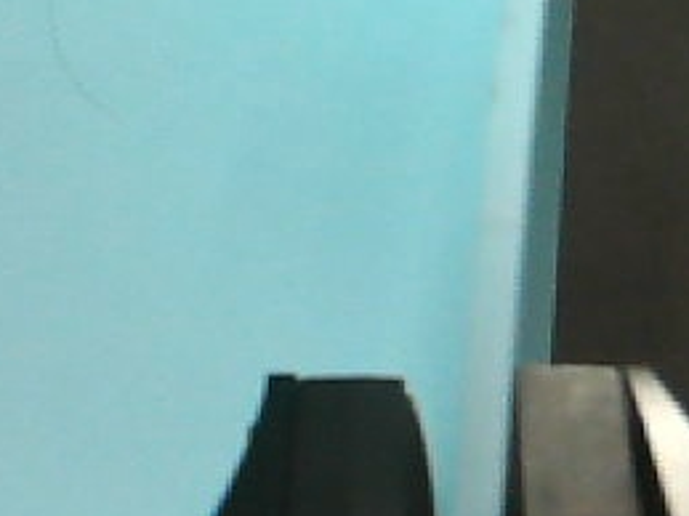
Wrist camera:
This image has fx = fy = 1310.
| estimated depth of the surface at (669, 405) | 108 mm. |
| viewer distance to the surface at (347, 187) | 235 mm. |
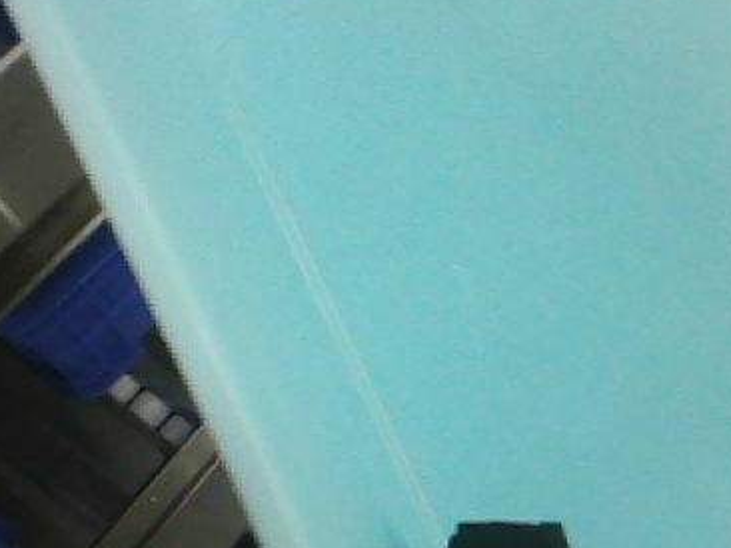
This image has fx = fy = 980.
| estimated depth of the surface at (482, 319) | 179 mm. |
| viewer distance to the surface at (172, 183) | 129 mm. |
